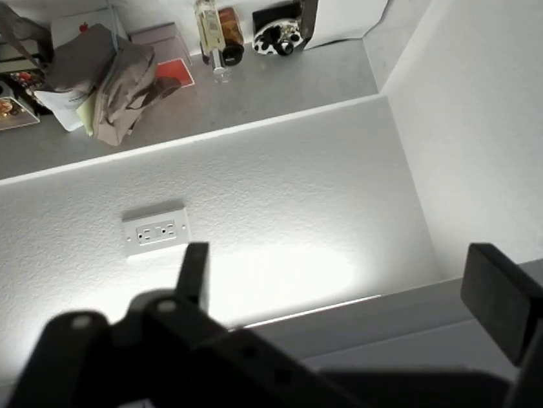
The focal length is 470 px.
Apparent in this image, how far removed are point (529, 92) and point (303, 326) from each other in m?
0.33

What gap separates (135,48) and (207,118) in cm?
21.7

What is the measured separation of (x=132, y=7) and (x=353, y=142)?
42.7 cm

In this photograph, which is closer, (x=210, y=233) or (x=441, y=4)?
(x=441, y=4)

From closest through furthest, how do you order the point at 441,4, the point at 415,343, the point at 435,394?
the point at 435,394, the point at 415,343, the point at 441,4

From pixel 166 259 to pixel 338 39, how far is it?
0.50 metres

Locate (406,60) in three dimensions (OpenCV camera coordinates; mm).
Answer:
(209, -223, 752)

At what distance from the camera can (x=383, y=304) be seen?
488mm

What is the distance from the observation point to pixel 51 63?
2.163 ft

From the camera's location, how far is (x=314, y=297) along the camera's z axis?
0.81m

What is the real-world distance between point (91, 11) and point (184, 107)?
8.79 inches

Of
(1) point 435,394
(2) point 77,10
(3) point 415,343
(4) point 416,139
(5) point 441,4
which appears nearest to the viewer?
(1) point 435,394

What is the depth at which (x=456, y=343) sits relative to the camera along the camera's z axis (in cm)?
47.7

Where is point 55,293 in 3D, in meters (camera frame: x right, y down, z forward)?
(-0.369, 0.153, 0.788)

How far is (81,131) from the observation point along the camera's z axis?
2.706 ft

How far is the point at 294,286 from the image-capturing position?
2.650 ft

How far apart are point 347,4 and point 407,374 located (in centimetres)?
70.0

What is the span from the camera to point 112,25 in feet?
2.16

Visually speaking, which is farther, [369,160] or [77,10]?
[369,160]

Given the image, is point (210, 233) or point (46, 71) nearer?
point (46, 71)

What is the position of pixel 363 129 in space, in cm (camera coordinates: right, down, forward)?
(16.4, -13.3, 85.9)

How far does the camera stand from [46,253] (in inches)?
31.43

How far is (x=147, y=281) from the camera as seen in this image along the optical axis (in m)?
0.80
